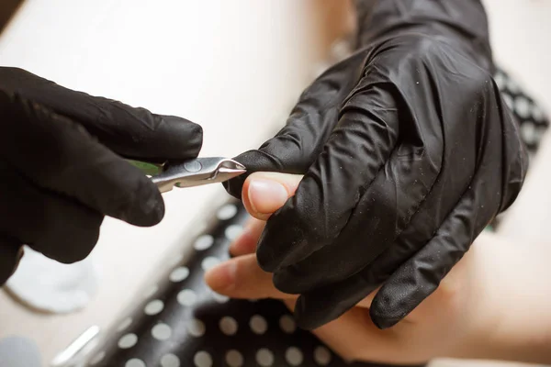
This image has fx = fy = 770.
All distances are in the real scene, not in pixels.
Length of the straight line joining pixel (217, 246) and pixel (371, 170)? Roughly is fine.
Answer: The distance is about 10 centimeters.
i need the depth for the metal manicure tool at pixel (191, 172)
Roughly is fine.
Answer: About 28 centimeters from the camera.
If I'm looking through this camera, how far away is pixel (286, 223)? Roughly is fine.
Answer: The depth is 28 centimeters.
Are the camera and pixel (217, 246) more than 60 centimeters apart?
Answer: No.
